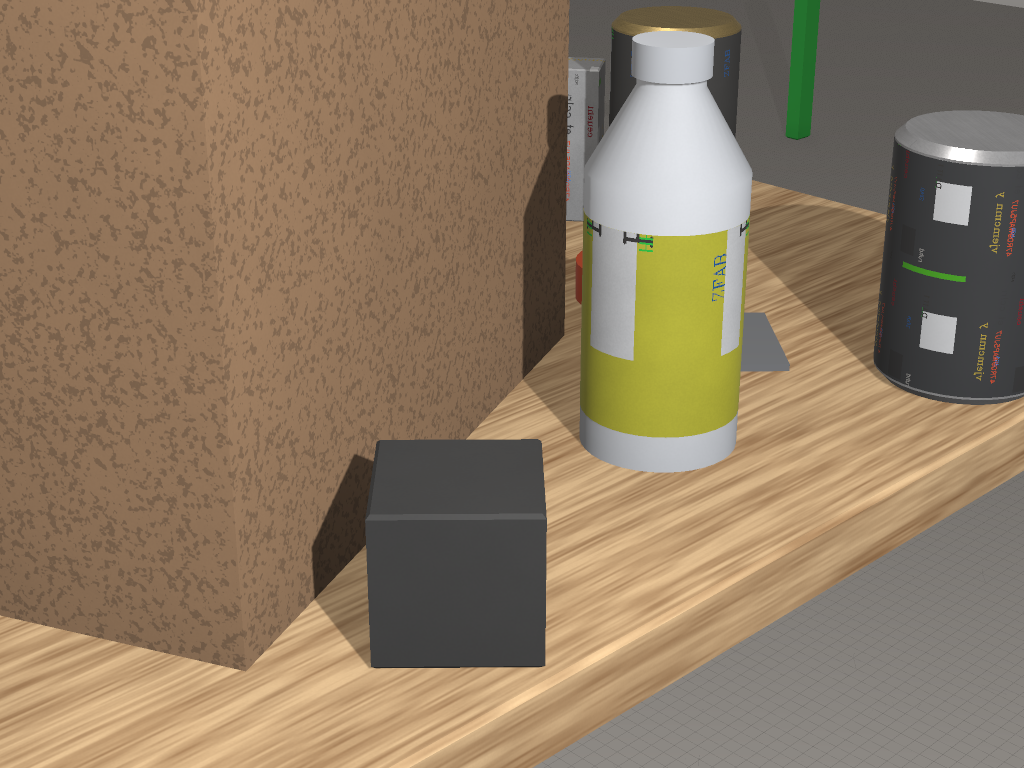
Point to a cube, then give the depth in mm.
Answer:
[457,554], 499 mm

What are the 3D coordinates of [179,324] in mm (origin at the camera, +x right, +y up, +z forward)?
(-95, 17, 473)

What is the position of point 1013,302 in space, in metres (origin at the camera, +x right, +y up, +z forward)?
(0.205, 0.033, 0.678)

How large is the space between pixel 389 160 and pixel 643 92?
0.105 meters

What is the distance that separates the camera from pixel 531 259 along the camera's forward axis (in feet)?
2.336

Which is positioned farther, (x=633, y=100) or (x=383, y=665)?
(x=633, y=100)

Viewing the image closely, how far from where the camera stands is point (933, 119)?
2.301ft

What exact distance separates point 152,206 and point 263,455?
0.285 feet

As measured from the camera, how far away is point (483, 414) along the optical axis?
0.683 meters

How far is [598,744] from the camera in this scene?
64.69 inches

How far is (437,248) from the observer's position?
611 mm

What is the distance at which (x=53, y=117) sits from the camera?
0.462m

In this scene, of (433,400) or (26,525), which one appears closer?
(26,525)

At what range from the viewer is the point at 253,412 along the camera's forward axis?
0.495 meters

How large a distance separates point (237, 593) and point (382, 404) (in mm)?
105

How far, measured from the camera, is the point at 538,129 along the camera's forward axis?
2.284 ft

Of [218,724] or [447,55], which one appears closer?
[218,724]

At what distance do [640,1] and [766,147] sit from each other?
5.640 ft
